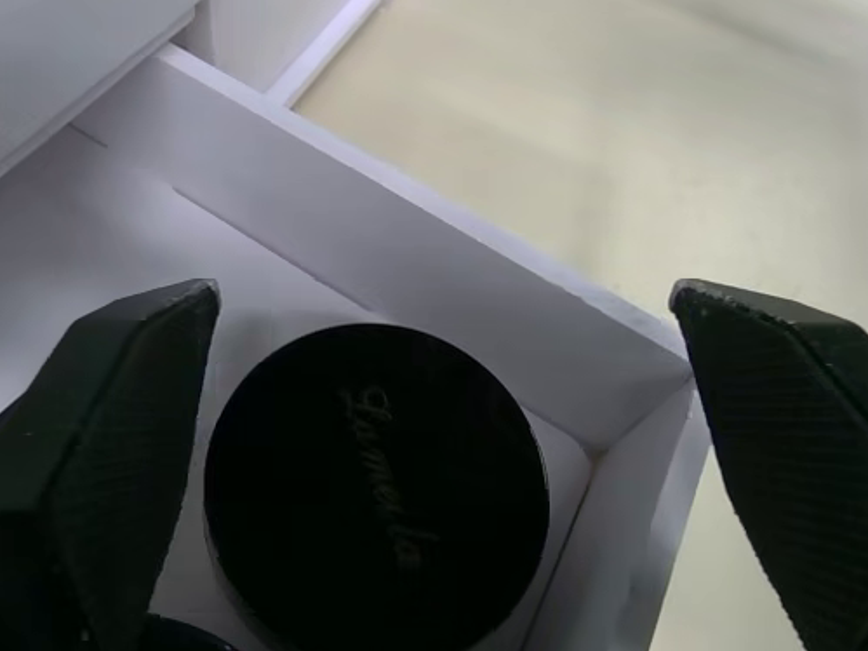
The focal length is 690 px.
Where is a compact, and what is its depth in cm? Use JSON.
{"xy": [374, 484], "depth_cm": 8.5}
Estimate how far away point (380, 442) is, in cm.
8.9
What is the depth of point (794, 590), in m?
0.07
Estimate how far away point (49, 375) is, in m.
0.06
